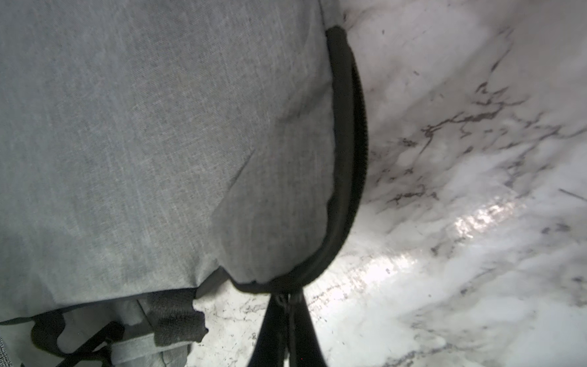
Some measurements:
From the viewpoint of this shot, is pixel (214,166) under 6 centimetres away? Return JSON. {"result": false}
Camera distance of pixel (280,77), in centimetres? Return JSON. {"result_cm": 9.3}
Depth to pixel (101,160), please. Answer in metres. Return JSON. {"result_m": 0.113}
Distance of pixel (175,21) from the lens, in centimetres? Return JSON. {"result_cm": 9.6}
